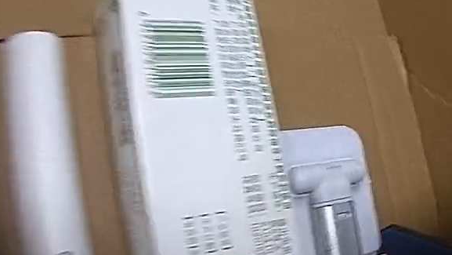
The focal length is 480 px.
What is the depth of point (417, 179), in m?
0.289
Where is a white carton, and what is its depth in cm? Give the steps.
Pixel: (204, 188)
Endpoints: (123, 208), (287, 178)
Size in pixels = sqrt((287 - 123)^2 + (208 - 178)^2) = 167 px
Physical size ≈ 6.2 cm
Distance from the camera = focal length * physical size / size in pixels = 480 * 6.2 / 167 = 17.8 cm
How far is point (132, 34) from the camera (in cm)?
16.6
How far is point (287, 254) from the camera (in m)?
0.174
